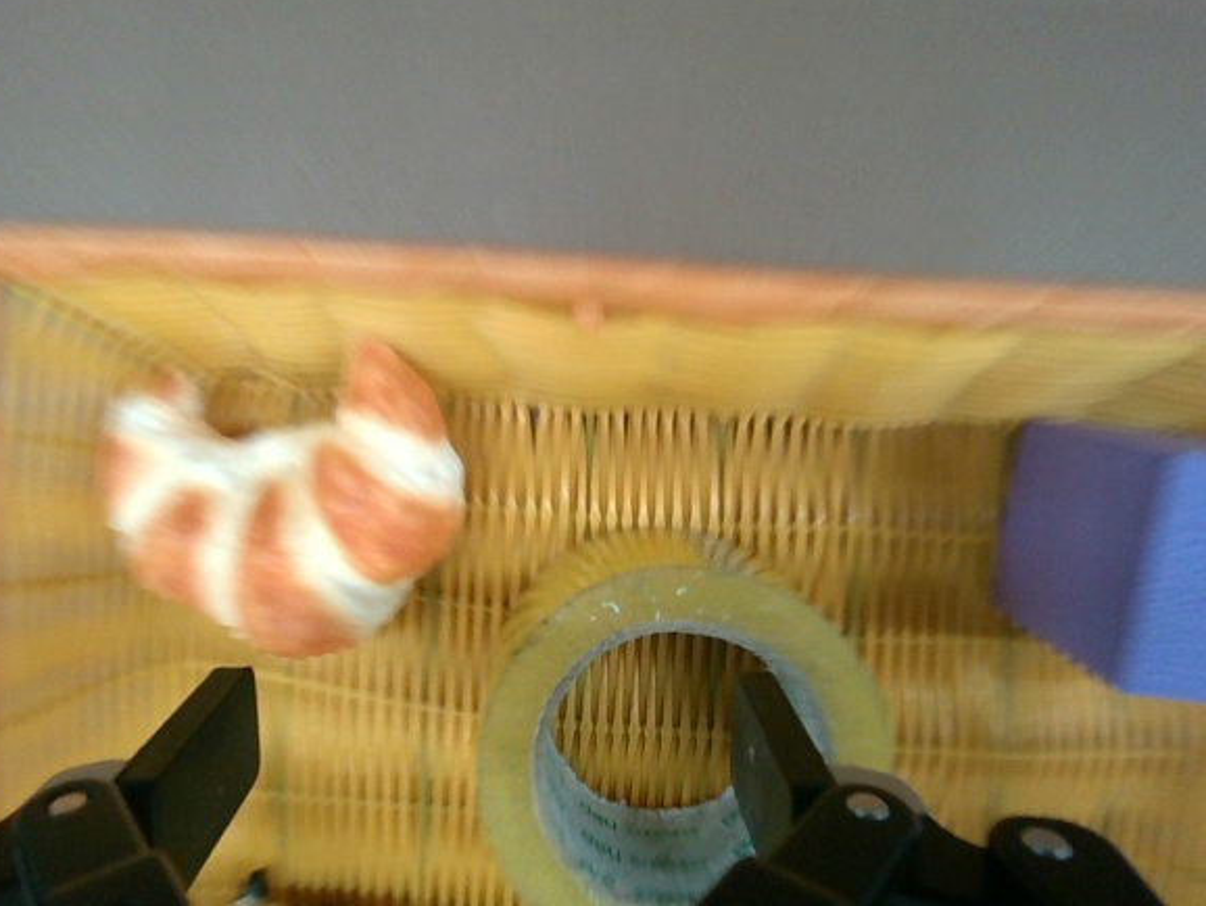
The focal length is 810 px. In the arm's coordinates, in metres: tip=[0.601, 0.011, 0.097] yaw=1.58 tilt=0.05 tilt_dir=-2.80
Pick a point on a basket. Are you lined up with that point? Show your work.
Basket: pixel (818, 424)
Where the gripper would land: (508, 645)
Offset right in the picture ~ 0.094 m
Offset up in the picture ~ 0.053 m
Picture right, in the arm's axes = (cos(yaw), sin(yaw)) = (cos(1.58), sin(1.58)) = (-0.009, 1.000)
Picture up, in the arm's axes = (-sin(yaw), cos(yaw)) = (-1.000, -0.009)
Move = offset right * picture right + offset up * picture up = 0.094 * (-0.009, 1.000) + 0.053 * (-1.000, -0.009) = (-0.054, 0.094) m
New position = tip + move = (0.601, 0.011) + (-0.054, 0.094) = (0.547, 0.105) m
Length of the move = sqrt((-0.054)**2 + 0.094**2) = 0.108 m
Lined up (within 0.02 m)? 0.108 >= 0.02, so no
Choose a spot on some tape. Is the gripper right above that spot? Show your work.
Tape: pixel (568, 844)
Where the gripper would land: (508, 645)
Offset right in the picture ~ 0.014 m
Offset up in the picture ~ -0.060 m
Picture right, in the arm's axes = (cos(yaw), sin(yaw)) = (cos(1.58), sin(1.58)) = (-0.009, 1.000)
Picture up, in the arm's axes = (-sin(yaw), cos(yaw)) = (-1.000, -0.009)
Move = offset right * picture right + offset up * picture up = 0.014 * (-0.009, 1.000) + (-0.060) * (-1.000, -0.009) = (0.060, 0.015) m
New position = tip + move = (0.601, 0.011) + (0.060, 0.015) = (0.661, 0.026) m
Length of the move = sqrt(0.060**2 + 0.015**2) = 0.062 m
Lined up (within 0.02 m)? 0.062 >= 0.02, so no
